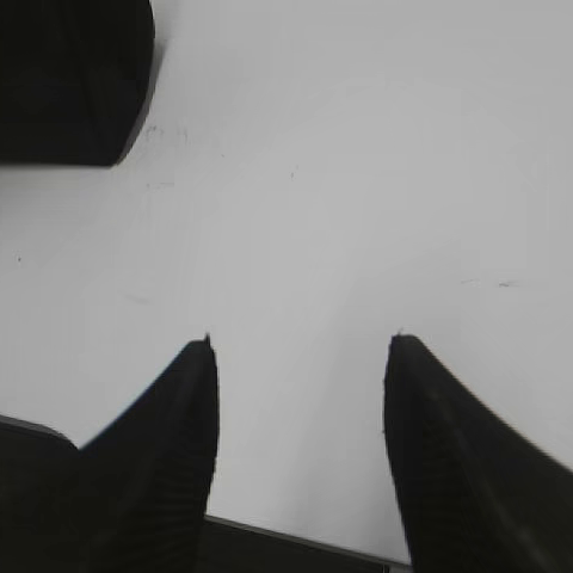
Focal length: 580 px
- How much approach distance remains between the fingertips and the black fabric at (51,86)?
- The gripper's remaining advance to be level with the black fabric at (51,86) is 29.7cm.
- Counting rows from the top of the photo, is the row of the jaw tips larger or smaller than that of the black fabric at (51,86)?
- The row number is larger for the jaw tips.
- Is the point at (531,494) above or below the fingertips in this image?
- The point at (531,494) appears below the fingertips in the image.
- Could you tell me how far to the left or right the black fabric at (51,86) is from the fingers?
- The lateral move that lines the hand up with the black fabric at (51,86) is 15.7cm to the left.
